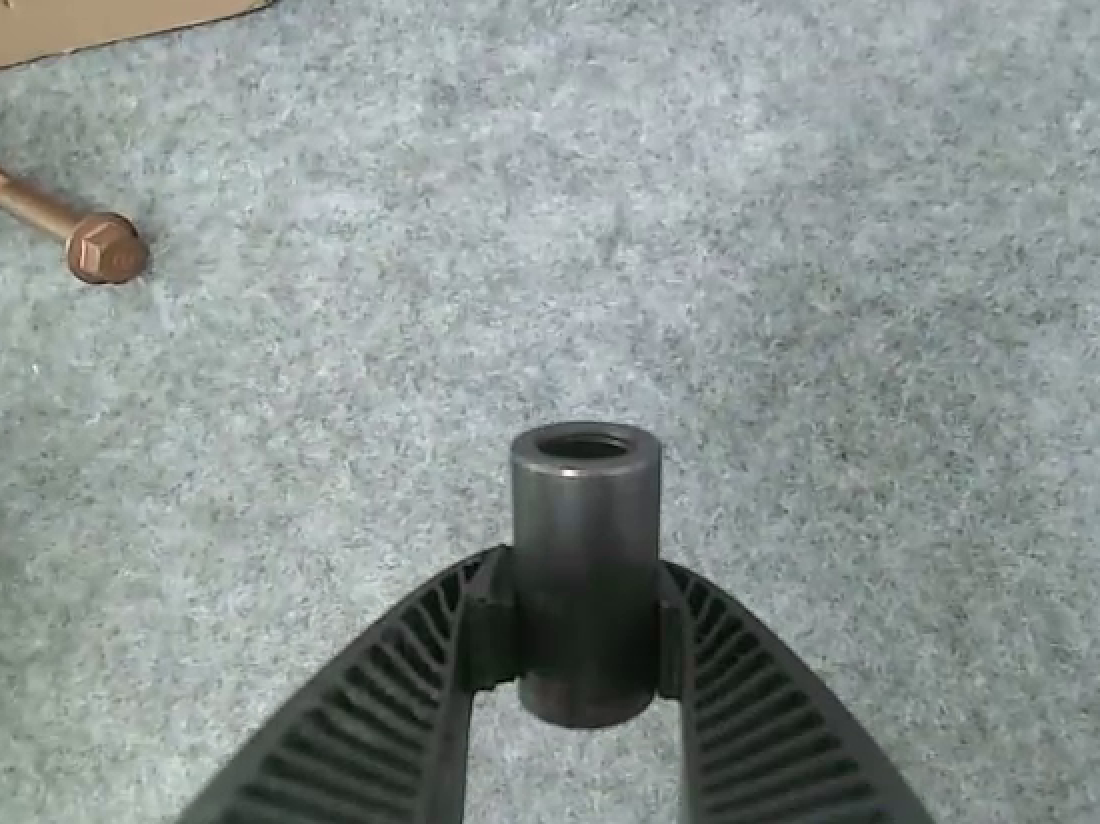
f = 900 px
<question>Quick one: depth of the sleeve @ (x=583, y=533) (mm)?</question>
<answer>Roughly 116 mm.</answer>
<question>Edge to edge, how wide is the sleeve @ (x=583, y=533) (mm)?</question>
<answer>Roughly 19 mm.</answer>
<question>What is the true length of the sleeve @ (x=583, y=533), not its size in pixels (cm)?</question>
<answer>Roughly 4.2 cm.</answer>
